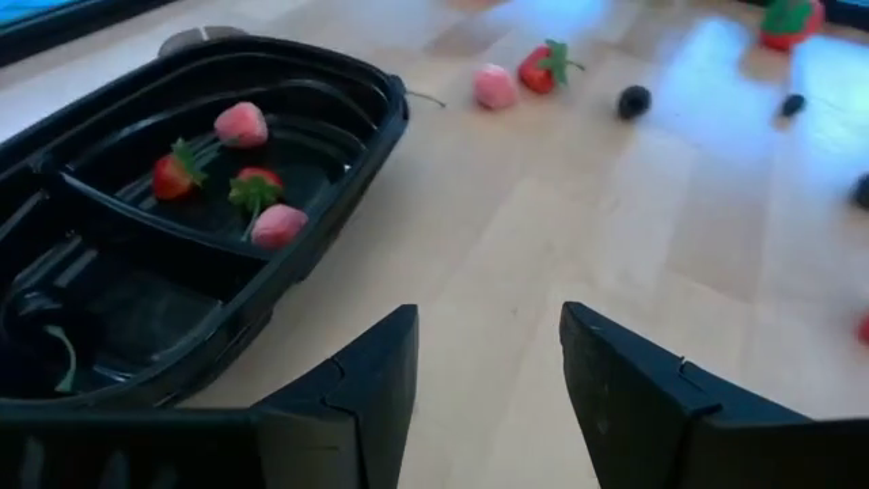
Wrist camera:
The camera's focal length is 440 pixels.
(1) If the black tupperware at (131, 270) had been mistakenly moved to exactly where the strawberry at (545, 65) is, which way would it need to go back in the image, left or right?
Solution: Left.
(2) Should a planner that only sees the left half of the picture be able to grasp the black tupperware?
Solution: Yes.
(3) Suppose a leash fixed at the camera lets a toy go as far as the black tupperware at most. Could the toy get to the strawberry at (545, 65)?
Solution: No.
(4) After mirroring the image top-to-bottom, which would appear higher, the strawberry at (545, 65) or the black tupperware?
Solution: The black tupperware.
(5) Which of the strawberry at (545, 65) or the black tupperware survives longer if the picture is cropped downward from its top?
Solution: The black tupperware.
